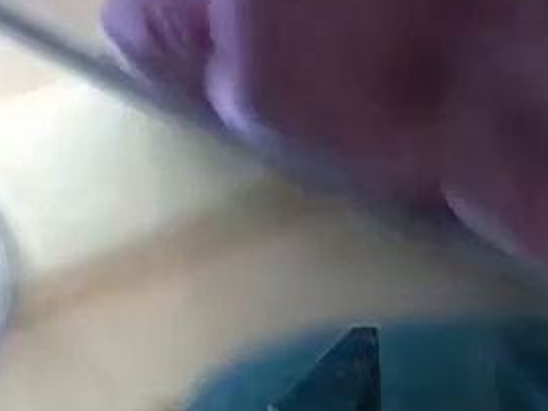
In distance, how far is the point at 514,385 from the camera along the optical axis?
88mm

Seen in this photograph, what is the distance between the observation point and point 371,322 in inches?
7.24

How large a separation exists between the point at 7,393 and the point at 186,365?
4.8 centimetres

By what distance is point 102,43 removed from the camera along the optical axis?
20.1cm

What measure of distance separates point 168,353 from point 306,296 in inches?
1.62

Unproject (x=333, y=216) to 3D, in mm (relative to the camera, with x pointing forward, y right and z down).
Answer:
(188, 17, 3)

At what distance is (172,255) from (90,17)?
72 millimetres

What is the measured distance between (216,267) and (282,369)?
34 mm

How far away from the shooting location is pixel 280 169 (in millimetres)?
191

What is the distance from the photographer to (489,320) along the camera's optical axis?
7.10 inches

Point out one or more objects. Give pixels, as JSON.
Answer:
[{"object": "green hat", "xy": [430, 405]}]

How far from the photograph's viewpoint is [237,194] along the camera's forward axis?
19.1 cm

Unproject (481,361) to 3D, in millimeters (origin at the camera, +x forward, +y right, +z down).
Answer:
(176, 58, 44)

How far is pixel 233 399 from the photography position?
18.3 cm

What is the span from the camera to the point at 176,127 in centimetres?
19.5
